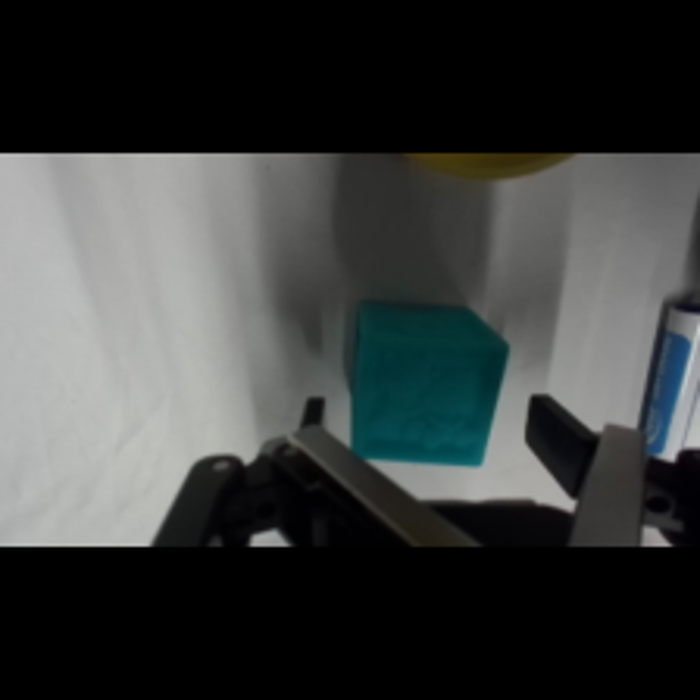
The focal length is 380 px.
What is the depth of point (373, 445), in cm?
15.8
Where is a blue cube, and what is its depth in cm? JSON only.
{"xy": [426, 382], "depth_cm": 14.7}
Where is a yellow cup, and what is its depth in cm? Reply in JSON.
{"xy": [479, 170], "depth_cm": 9.4}
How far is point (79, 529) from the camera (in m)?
0.232
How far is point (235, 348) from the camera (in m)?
0.192
